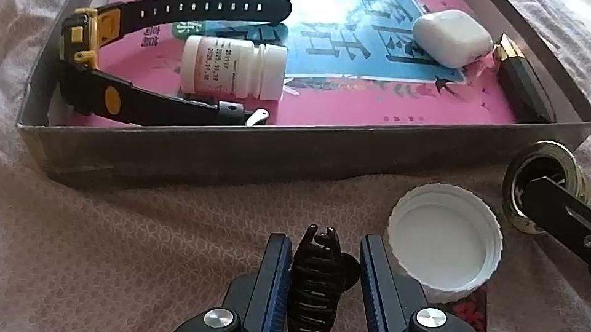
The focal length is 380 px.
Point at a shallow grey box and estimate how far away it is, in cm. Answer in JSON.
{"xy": [310, 149], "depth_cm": 14.4}
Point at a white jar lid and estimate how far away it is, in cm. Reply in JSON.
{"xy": [444, 249], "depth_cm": 14.2}
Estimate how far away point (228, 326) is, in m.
0.074
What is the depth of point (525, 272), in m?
0.168
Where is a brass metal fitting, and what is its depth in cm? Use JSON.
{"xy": [515, 180], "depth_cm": 15.9}
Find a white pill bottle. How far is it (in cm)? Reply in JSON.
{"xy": [231, 67], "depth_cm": 15.6}
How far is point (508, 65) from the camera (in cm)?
22.6
